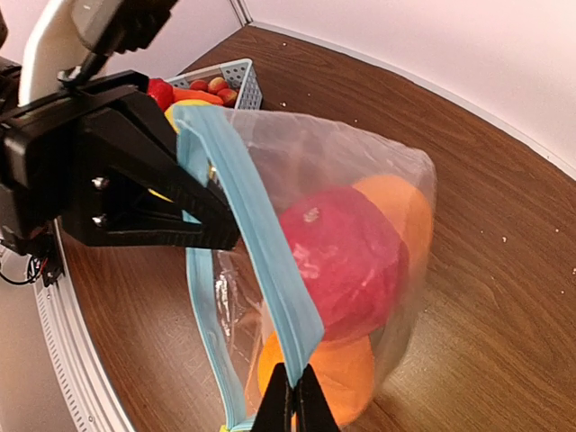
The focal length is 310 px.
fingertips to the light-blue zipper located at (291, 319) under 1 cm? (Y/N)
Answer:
N
